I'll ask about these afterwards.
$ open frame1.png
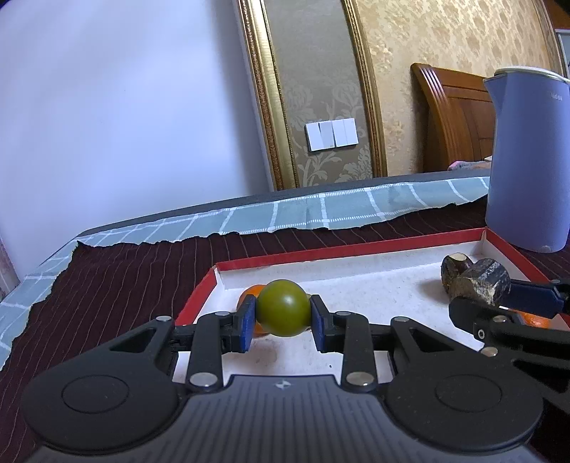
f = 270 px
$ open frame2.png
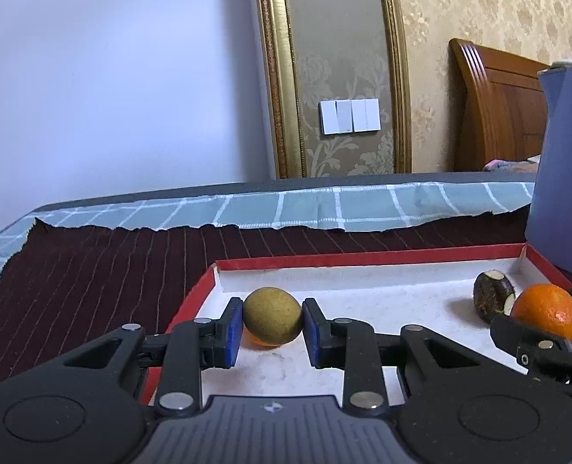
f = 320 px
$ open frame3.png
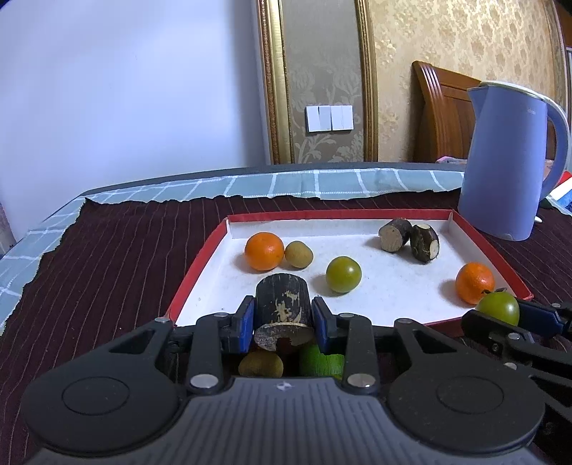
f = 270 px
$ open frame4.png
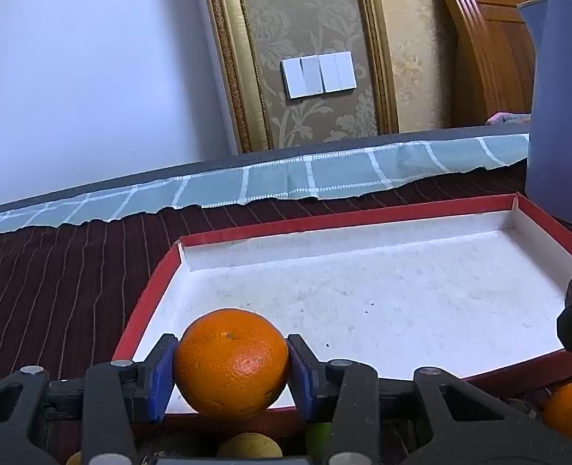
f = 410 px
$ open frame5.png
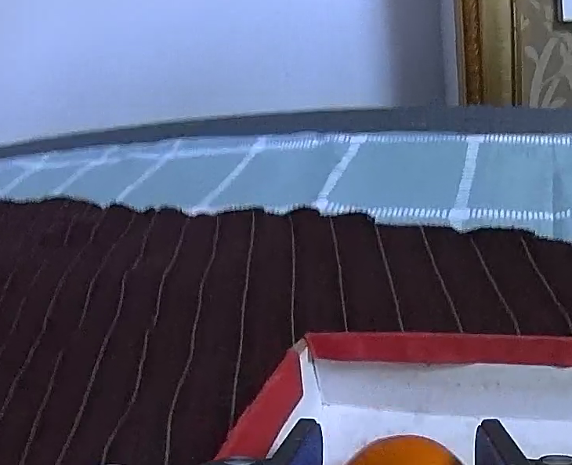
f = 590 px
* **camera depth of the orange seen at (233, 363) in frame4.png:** 12cm
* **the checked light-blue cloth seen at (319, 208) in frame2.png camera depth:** 48cm
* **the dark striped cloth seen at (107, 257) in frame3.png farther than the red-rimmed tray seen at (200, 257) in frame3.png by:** 7cm
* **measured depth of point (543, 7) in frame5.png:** 64cm
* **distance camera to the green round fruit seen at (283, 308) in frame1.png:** 14cm
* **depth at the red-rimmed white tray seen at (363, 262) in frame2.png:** 28cm
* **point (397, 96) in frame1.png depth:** 85cm
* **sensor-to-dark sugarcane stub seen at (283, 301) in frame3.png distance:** 14cm
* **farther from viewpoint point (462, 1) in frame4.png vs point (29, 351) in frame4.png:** point (462, 1) in frame4.png
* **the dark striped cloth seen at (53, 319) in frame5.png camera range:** 32cm
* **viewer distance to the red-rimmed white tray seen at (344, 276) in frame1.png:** 27cm
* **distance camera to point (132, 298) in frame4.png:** 32cm
